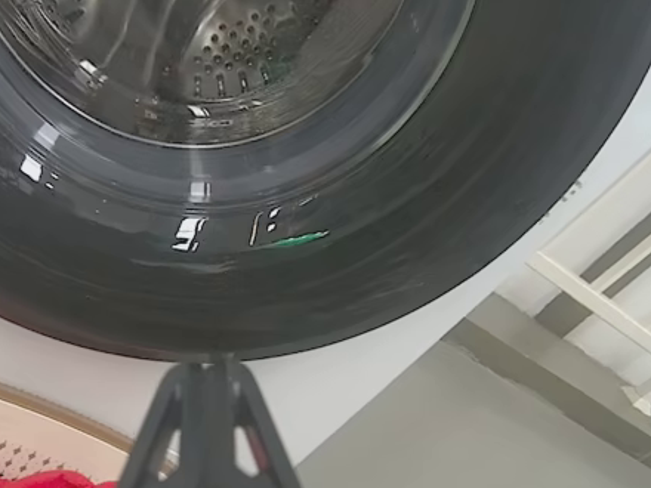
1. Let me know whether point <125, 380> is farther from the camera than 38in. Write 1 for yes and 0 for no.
0
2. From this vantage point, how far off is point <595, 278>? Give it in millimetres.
Approximately 1711mm.
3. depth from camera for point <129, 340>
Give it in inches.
Approximately 17.4in.
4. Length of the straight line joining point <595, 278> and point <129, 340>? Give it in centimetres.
Best guess: 145.7cm.
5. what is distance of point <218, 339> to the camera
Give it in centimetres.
45.3cm, roughly.
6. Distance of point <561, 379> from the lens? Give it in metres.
Point <561, 379> sits about 1.672m away.
